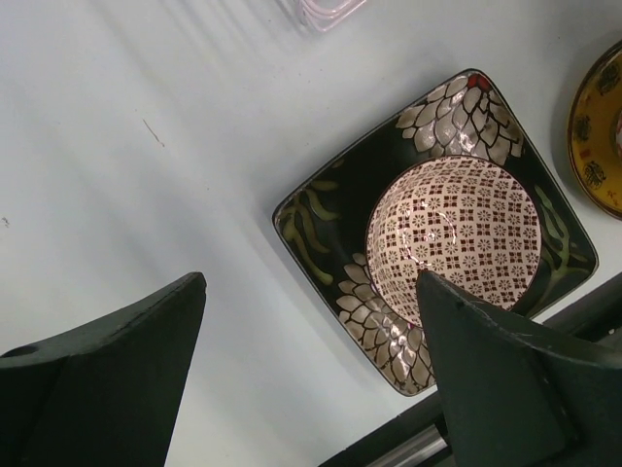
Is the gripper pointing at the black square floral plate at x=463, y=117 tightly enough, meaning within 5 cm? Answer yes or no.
no
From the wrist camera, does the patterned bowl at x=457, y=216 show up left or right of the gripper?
right
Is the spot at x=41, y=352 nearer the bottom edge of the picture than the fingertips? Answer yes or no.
yes
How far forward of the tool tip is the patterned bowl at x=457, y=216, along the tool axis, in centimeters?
approx. 11.4 cm
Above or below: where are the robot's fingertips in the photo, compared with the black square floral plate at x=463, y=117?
below
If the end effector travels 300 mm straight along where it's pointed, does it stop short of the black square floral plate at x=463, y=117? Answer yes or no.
no
